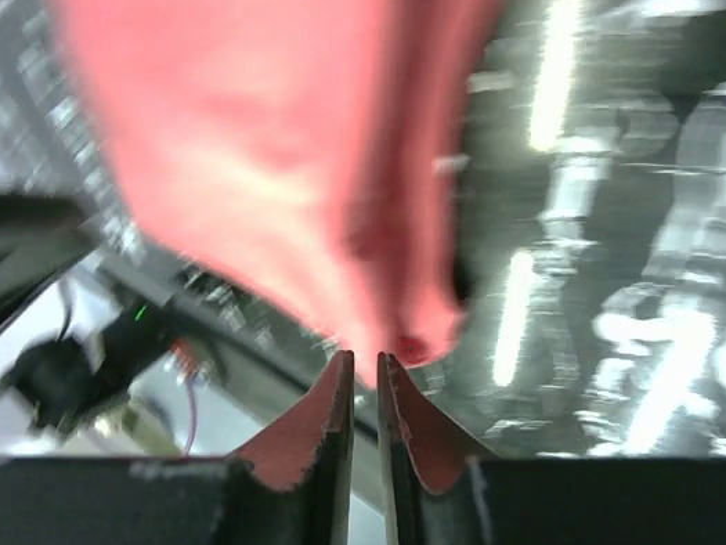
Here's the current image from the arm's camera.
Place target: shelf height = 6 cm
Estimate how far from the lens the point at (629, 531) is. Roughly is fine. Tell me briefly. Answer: 0.03 metres, roughly.
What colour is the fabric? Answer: Pinkish red
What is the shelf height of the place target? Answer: 6 cm
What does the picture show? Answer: A blurry close-up shows a gripper's dark fingers near soft fabric over a shiny, reflective surface, with some cables and dark equipment at the lower left.
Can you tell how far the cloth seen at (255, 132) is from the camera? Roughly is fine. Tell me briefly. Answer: Estimated at 0.22 metres.
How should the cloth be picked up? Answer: Pinch a fold or edge gently between the fingers and lift it slowly.
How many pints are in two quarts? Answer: There are four pints in two quarts.
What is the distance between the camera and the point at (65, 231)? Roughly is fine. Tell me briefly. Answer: 0.23 metres.
